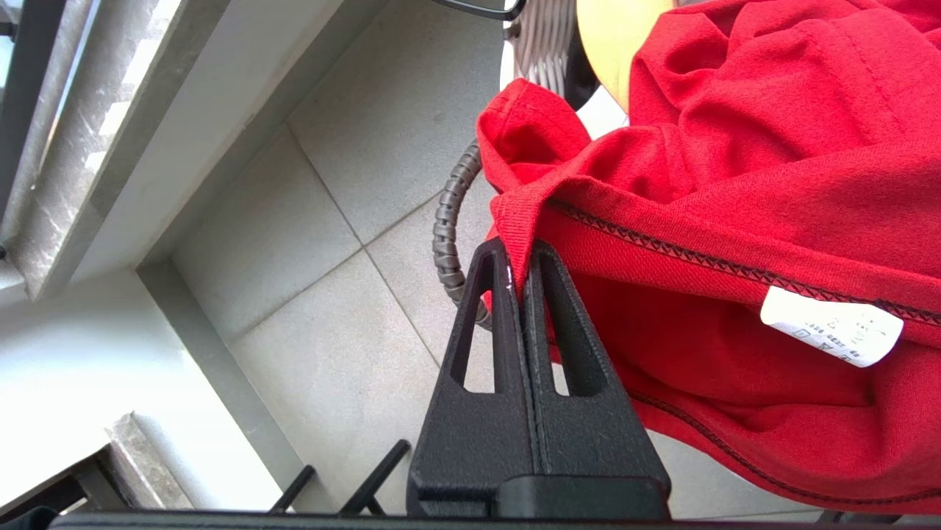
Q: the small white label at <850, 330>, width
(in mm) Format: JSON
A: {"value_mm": 12}
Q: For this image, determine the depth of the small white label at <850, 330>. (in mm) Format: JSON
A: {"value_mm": 112}
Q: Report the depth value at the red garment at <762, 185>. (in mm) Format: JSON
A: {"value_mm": 124}
